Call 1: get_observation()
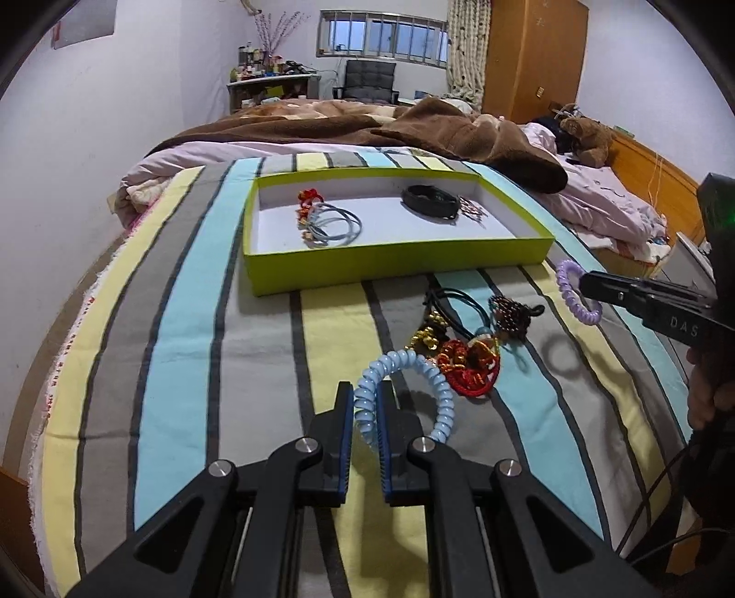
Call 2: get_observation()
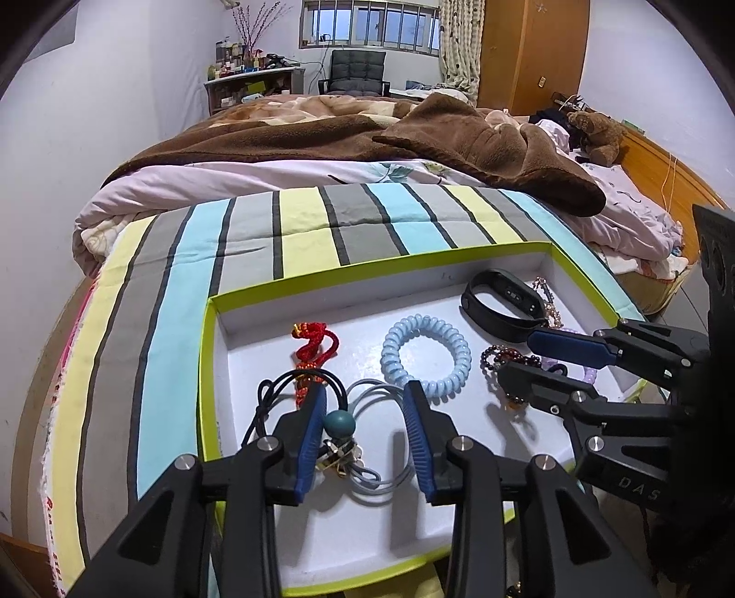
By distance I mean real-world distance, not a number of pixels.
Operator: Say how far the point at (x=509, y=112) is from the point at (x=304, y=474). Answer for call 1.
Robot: Around 2325 millimetres
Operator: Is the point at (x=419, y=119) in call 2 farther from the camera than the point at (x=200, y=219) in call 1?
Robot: Yes
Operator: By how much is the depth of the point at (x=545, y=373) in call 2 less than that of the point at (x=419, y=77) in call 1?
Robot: 1728 millimetres
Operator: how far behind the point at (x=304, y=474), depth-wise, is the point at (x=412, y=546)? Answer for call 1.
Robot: Around 27 millimetres
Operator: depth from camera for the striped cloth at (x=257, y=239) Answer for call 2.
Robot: Around 230 millimetres
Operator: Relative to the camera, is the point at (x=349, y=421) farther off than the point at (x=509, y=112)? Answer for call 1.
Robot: No
